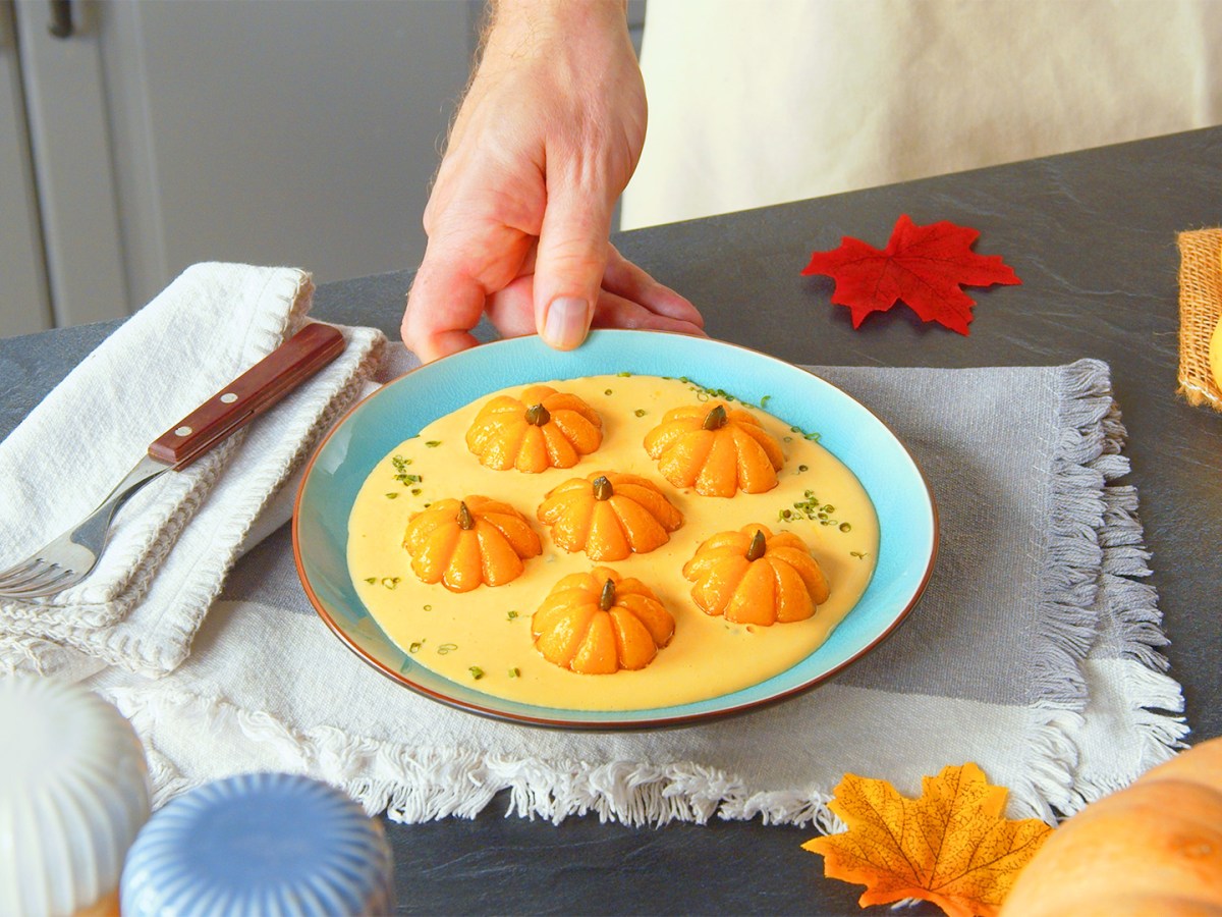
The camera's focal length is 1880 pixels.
At what distance from the camera does the orange squash located at 600,624 appear? Tell me briefly.
=> I'd estimate 0.695 metres.
How far are the orange squash located at 600,624 and the creamy orange sauce located at 509,606 from each other? Tell me briefly.
=> ~0.051 metres
Along the viewing direction, how far away is the creamy orange sauce? Tell me briefly.
=> Estimated at 0.731 metres.
distance the surface at 830,529 and the surface at 661,750
Tell me briefly.
=> Around 0.132 metres, point to point.
